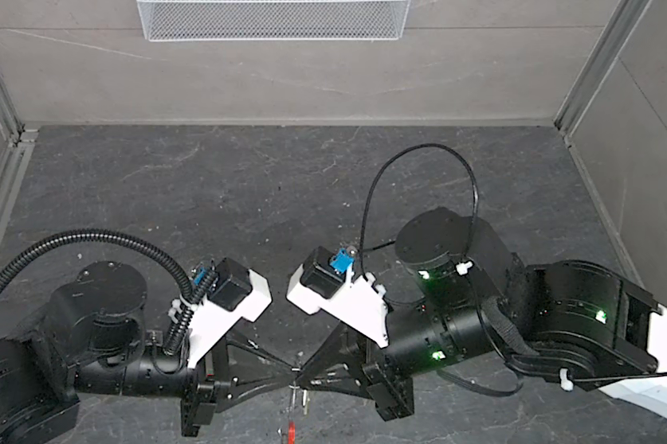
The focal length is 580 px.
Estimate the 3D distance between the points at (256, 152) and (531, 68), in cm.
57.9
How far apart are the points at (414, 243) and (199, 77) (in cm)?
81.4
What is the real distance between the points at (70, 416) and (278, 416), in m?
0.470
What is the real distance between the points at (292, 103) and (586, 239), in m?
0.615
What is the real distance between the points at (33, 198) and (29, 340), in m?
0.689
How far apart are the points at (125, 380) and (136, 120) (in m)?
0.846
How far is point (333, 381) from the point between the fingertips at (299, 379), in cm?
3.4
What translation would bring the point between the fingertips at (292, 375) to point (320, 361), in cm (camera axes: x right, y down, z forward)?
2.4, -2.2, -2.6
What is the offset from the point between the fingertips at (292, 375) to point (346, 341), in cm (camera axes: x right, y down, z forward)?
4.4, -4.5, -4.5
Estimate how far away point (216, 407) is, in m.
0.522
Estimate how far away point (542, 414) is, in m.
0.854
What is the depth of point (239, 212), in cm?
108.7
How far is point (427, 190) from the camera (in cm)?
112.4
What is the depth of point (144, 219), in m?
1.085
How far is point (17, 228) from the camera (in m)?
1.070
